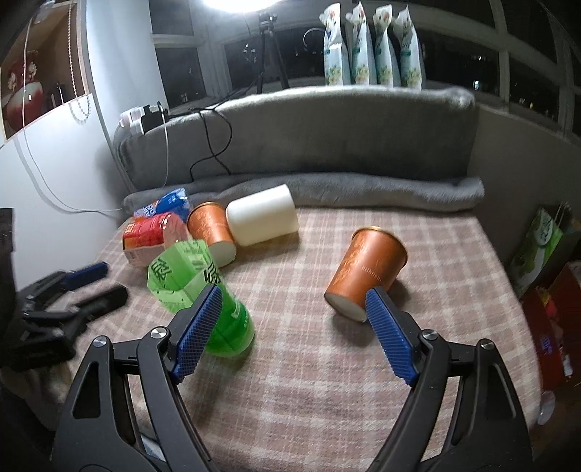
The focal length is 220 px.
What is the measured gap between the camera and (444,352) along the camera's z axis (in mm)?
56

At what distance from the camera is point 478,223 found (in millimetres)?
285

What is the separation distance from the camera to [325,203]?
0.39 metres

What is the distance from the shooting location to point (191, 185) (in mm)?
453

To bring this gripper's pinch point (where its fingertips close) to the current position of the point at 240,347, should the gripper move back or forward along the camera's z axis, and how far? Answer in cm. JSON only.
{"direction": "forward", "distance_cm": 6.6}

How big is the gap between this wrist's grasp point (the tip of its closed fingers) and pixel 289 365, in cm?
11.6

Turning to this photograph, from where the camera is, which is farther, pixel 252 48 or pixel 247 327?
pixel 252 48

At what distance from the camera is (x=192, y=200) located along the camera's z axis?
43.9cm

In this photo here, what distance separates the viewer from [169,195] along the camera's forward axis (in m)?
0.39

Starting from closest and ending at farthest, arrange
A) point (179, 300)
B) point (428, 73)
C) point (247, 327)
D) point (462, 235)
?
point (179, 300), point (247, 327), point (462, 235), point (428, 73)

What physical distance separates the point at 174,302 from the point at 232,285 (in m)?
0.15

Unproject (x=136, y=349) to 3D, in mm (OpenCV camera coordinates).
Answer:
(-58, 44, 59)

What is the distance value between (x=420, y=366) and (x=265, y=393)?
17.2 centimetres

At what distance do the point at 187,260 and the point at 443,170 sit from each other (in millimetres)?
432

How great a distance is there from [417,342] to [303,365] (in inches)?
6.27

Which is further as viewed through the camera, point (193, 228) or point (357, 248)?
point (193, 228)

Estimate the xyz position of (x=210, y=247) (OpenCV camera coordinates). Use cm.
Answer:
(-10.8, 2.3, 28.4)

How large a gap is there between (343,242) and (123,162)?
588mm

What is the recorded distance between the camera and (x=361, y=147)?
35.8 centimetres

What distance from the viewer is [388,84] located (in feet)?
1.33

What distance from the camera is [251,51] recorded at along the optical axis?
1.113 feet

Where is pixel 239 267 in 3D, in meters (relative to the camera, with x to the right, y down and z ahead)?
(-0.076, 0.055, 0.312)

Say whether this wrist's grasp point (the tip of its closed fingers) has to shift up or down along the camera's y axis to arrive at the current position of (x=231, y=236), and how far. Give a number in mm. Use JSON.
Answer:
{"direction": "up", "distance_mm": 27}

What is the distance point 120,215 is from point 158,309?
0.45 m

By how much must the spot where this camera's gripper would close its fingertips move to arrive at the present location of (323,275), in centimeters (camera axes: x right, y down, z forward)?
(3.9, 2.2, 14.9)

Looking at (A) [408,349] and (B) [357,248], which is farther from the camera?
(B) [357,248]

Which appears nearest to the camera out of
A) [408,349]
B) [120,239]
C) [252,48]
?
[408,349]
